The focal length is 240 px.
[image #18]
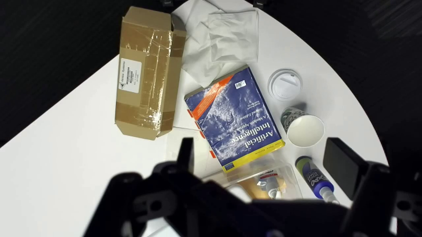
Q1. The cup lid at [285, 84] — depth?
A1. Approximately 633 mm.

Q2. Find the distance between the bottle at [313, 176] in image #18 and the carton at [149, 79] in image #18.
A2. Approximately 479 mm.

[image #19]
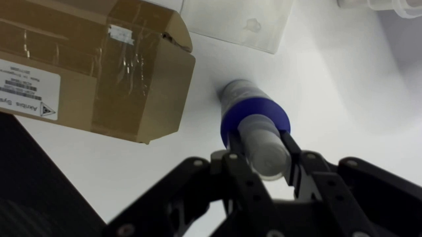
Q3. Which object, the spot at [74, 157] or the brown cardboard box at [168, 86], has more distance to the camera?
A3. The spot at [74, 157].

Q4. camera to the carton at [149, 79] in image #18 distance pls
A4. Approximately 579 mm.

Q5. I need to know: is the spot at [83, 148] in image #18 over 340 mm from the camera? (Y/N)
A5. Y.

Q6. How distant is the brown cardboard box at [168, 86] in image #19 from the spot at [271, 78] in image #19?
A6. Approximately 140 mm.

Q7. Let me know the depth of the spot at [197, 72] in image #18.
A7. Approximately 613 mm.

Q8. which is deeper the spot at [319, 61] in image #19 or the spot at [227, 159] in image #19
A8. The spot at [319, 61] in image #19.

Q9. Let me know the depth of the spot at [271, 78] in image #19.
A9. Approximately 315 mm.

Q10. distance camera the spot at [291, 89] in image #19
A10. Approximately 323 mm.

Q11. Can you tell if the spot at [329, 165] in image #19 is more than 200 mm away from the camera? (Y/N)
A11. N.

